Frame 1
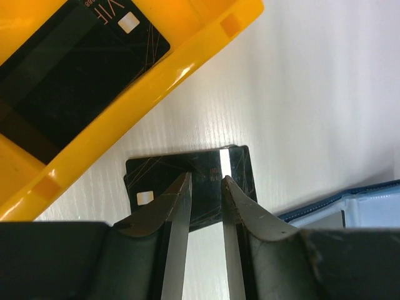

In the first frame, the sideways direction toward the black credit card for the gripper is left.
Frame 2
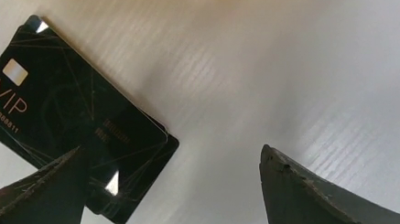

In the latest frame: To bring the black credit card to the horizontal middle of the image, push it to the right.
